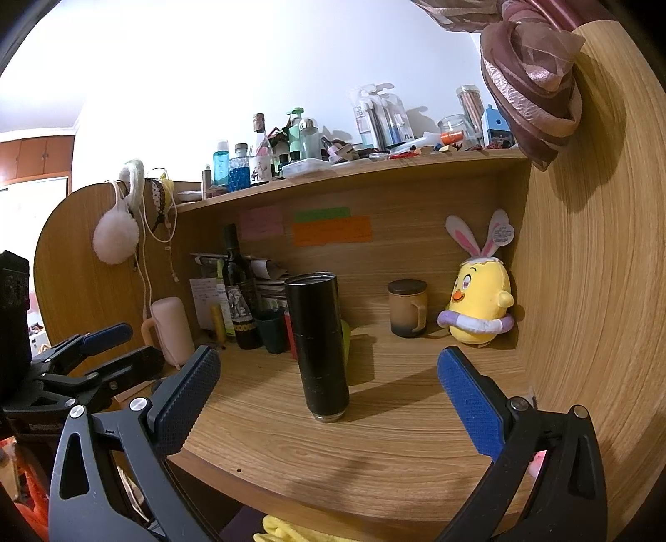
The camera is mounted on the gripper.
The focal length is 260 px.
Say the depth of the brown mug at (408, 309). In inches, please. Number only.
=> 20.6
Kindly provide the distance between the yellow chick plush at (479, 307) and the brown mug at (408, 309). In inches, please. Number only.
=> 6.1
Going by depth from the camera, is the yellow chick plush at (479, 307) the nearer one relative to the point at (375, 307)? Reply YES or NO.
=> YES
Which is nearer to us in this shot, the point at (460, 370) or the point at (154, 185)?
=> point at (460, 370)
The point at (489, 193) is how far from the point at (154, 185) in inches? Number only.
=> 31.2
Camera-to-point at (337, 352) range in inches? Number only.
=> 12.2
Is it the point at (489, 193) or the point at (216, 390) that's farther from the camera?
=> point at (489, 193)
